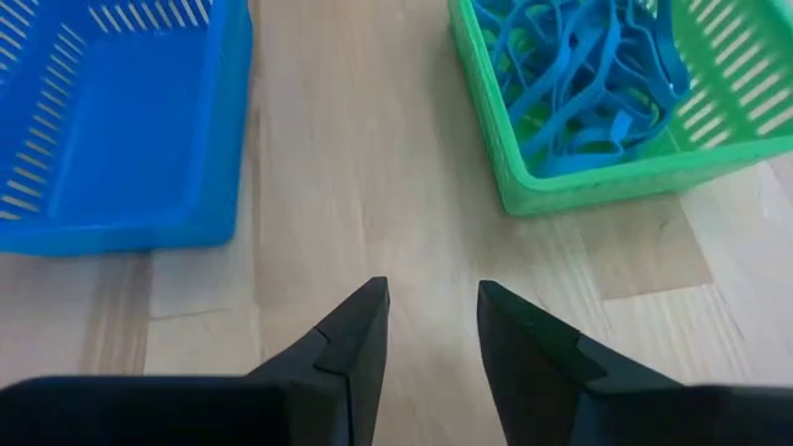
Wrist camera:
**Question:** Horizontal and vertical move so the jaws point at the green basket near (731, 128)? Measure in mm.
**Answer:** 123 mm right, 35 mm up

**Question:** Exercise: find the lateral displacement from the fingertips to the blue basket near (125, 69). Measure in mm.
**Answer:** 157 mm left

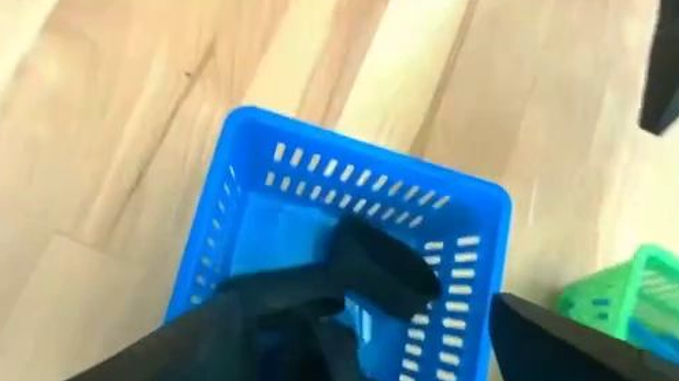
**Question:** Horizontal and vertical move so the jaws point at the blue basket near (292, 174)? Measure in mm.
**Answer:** 23 mm left, 13 mm up

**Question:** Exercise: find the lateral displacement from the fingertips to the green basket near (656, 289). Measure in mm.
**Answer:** 146 mm right

